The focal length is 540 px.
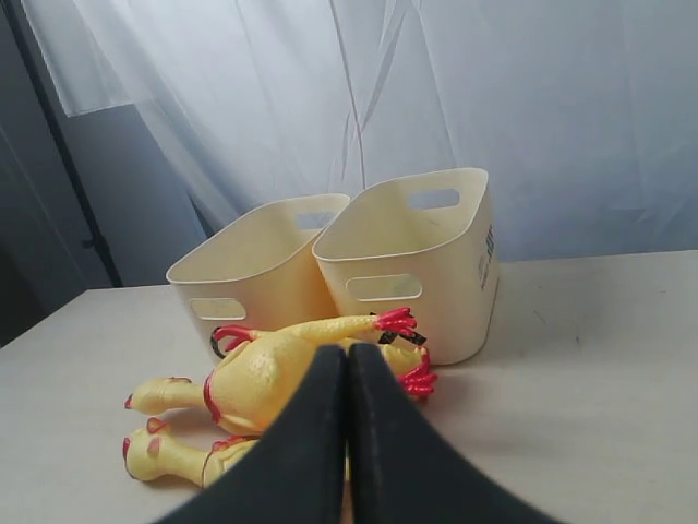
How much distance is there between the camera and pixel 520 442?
45.2 cm

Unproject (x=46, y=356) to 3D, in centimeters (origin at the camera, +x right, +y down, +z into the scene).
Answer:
(-49.0, 19.1, 88.4)

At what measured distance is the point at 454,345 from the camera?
557 millimetres

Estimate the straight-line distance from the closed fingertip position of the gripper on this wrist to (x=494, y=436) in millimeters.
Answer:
392

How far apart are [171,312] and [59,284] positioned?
1198 mm

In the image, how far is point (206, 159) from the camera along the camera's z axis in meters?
1.121

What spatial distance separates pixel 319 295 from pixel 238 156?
0.492 metres

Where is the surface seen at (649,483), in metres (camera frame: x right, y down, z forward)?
(0.216, 0.174, 0.387)

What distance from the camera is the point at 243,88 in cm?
95.7

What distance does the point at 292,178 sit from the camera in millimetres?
997

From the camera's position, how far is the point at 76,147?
1359 mm

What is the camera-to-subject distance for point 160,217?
4.563 ft

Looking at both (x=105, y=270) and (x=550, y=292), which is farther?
(x=105, y=270)

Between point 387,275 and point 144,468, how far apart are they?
29.5 cm

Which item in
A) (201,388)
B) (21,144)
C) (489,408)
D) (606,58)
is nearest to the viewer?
(489,408)

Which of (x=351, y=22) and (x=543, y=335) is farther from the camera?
(x=351, y=22)

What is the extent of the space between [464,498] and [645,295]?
610mm

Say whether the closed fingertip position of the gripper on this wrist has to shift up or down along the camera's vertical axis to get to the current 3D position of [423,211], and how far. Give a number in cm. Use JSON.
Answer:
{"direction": "up", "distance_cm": 7.3}

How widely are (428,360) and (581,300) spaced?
207mm

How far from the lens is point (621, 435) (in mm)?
432

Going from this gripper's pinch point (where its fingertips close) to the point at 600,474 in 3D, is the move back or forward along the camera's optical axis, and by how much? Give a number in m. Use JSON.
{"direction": "forward", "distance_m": 0.285}

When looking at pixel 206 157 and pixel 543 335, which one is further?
pixel 206 157

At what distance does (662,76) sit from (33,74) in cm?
113.8

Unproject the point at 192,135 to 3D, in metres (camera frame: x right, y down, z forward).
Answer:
(-0.316, -0.211, 1.103)

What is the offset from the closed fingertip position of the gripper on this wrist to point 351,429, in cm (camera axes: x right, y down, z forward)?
(-0.1, 0.0, -2.3)

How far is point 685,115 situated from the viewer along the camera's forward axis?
684 mm

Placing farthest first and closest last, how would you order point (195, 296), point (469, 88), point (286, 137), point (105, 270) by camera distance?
point (105, 270) > point (286, 137) > point (469, 88) > point (195, 296)
